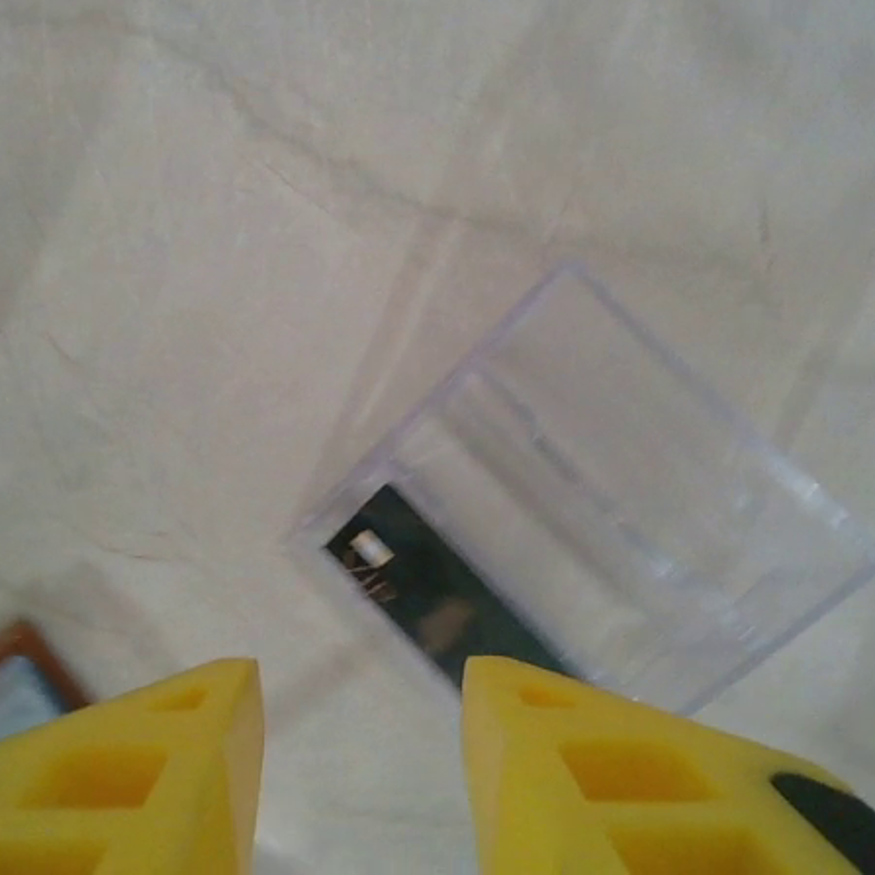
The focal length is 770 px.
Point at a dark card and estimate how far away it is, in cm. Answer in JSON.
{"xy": [427, 603], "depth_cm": 23.8}
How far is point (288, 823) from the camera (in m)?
0.254
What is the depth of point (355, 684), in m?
0.252
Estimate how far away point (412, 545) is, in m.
0.240
